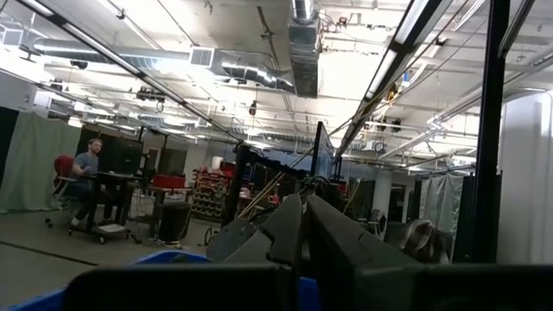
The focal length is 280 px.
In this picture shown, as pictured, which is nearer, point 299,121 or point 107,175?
point 107,175

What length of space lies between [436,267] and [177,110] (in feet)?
16.125

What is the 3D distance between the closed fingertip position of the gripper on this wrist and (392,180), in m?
4.657

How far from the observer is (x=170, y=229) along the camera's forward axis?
3.104 meters

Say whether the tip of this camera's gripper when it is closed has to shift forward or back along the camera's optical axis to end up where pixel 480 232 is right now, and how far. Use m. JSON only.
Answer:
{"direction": "forward", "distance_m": 0.521}

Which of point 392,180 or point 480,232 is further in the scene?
point 392,180

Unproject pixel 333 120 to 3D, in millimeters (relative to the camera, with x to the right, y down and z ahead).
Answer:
(923, -599, 4730)

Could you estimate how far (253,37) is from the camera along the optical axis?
3.192 meters

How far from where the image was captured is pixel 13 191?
3.112 meters

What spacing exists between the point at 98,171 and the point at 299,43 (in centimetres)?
273.0

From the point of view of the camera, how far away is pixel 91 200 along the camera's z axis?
3.194 m

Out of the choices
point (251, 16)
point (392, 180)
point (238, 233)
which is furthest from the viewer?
point (392, 180)

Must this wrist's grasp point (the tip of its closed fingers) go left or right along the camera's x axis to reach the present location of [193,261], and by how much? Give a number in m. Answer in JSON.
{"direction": "left", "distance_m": 0.137}

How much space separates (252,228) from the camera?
386 mm

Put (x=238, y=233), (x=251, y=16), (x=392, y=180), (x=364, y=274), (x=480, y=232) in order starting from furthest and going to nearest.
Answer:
1. (x=392, y=180)
2. (x=251, y=16)
3. (x=480, y=232)
4. (x=238, y=233)
5. (x=364, y=274)

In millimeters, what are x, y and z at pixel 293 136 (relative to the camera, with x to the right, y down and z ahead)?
(236, -321, 4747)

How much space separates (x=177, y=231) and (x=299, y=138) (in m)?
2.489

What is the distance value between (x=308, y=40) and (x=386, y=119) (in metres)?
2.324

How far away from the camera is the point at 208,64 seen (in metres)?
3.244

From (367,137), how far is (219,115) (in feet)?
8.159

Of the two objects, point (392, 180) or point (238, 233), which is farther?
point (392, 180)

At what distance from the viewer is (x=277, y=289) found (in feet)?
0.114

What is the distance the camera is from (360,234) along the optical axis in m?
0.072

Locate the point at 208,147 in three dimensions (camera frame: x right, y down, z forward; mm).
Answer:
(-1151, -140, 4548)

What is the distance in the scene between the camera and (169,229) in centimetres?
309.8

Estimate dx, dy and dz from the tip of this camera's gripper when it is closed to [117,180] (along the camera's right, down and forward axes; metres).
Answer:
(-1.936, 0.279, 3.181)

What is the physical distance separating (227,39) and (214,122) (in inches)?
65.82
